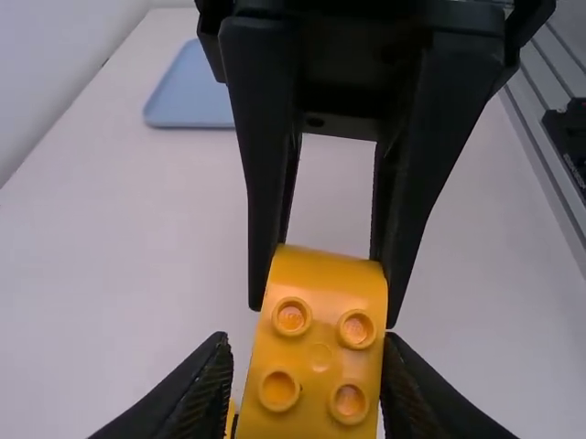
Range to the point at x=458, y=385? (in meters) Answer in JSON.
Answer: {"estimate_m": 0.285}
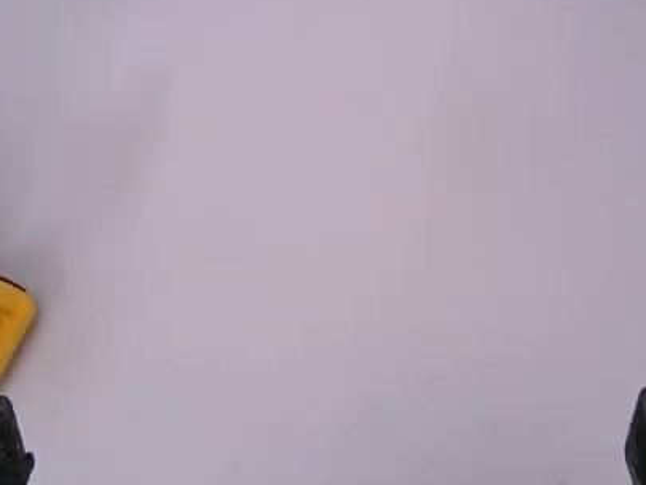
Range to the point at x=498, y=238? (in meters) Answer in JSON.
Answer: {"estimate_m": 0.334}
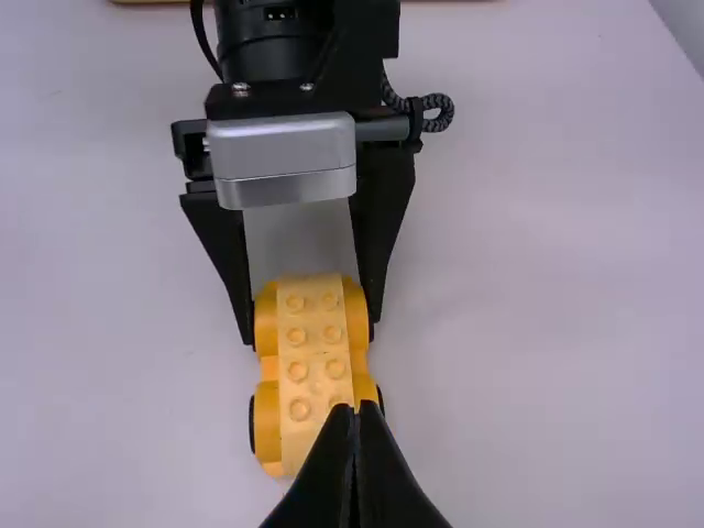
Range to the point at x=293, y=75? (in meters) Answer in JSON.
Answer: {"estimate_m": 0.153}
